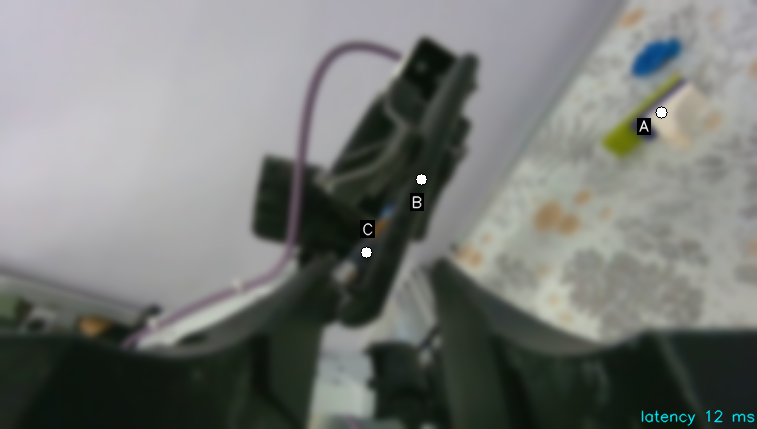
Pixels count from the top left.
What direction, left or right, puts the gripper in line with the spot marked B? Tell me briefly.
The spot marked B lies to the gripper's right.
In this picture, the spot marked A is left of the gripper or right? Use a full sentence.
The side of the gripper that the spot marked A is on is the right.
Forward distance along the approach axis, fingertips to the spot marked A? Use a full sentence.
Projected onto the approach axis, the distance from the fingertips to the spot marked A comes to 0.256m.
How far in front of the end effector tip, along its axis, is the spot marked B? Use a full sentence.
In the gripper's forward direction, the gap from the tips to the spot marked B measures 0.034m.
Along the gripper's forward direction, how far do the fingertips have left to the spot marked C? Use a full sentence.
The fingertips would draw level with the spot marked C after a forward move of 0.006m.
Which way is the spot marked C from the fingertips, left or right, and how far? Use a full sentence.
In the left-right direction, the spot marked C is displaced from the claw by 0.005m left.
